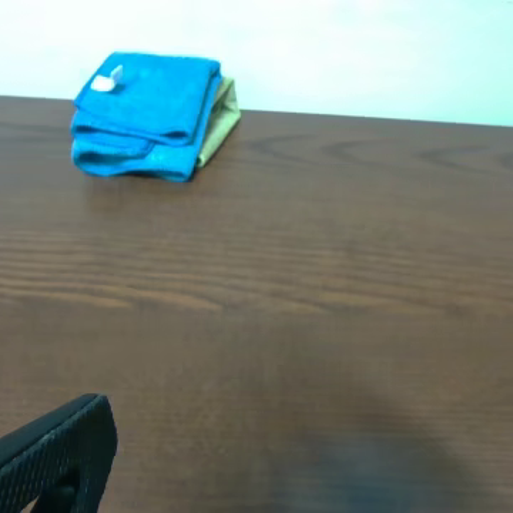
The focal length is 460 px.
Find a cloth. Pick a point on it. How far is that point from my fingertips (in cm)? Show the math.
Where the fingertips would meet: at (318, 421), depth ≈ 9.5 cm
Cloth: at (140, 123), depth ≈ 43.1 cm
Forward = object depth - fingertip depth = 43.1 - 9.5 = 33.6 cm
Right of the fingertips ≈ -17.0 cm
Down from the fingertips ≈ -15.9 cm
Distance = sqrt(forward^2 + right^2 + down^2) = sqrt(33.6^2 + (-17.0)^2 + (-15.9)^2) = 40.9 cm
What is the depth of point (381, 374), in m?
0.29
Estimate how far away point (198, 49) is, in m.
0.56
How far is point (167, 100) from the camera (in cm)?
44.9
